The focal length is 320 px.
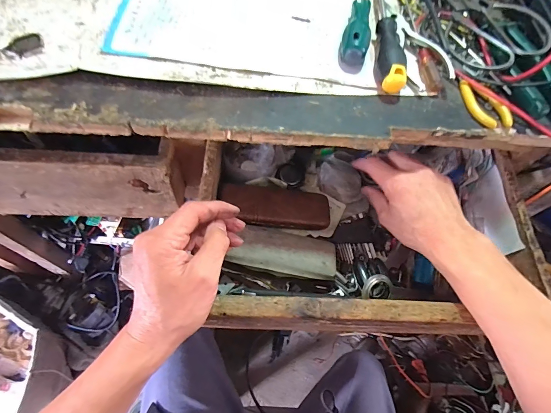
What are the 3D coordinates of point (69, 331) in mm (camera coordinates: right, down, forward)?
(-547, 332, 848)

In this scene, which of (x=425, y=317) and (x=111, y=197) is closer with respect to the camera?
(x=425, y=317)

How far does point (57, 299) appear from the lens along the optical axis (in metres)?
0.904

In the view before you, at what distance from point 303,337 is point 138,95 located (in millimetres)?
901

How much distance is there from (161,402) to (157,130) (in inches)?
14.94

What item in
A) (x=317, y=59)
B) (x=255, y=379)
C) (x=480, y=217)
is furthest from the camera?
(x=255, y=379)

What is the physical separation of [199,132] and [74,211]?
0.255 metres

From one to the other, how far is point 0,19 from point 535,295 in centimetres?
57.4

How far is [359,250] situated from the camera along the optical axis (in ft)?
1.487

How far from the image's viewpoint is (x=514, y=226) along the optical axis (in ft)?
1.281

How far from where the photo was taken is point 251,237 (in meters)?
0.387

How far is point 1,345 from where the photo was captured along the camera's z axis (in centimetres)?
76.3

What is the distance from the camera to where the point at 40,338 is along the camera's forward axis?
75.3cm

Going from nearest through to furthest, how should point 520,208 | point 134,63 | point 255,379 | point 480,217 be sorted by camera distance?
point 134,63 < point 520,208 < point 480,217 < point 255,379

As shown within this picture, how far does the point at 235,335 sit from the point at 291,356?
0.608ft

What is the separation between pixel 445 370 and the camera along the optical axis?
0.825 metres

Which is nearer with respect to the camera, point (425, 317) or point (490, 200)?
point (425, 317)

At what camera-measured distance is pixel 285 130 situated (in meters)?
0.302

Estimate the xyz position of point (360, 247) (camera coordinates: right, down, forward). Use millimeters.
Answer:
(121, 58, 456)

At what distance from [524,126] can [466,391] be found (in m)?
0.687

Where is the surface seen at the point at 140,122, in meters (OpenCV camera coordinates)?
(-0.121, -0.075, 0.285)

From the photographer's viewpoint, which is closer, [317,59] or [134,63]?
[134,63]

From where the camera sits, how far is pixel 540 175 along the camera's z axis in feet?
1.489
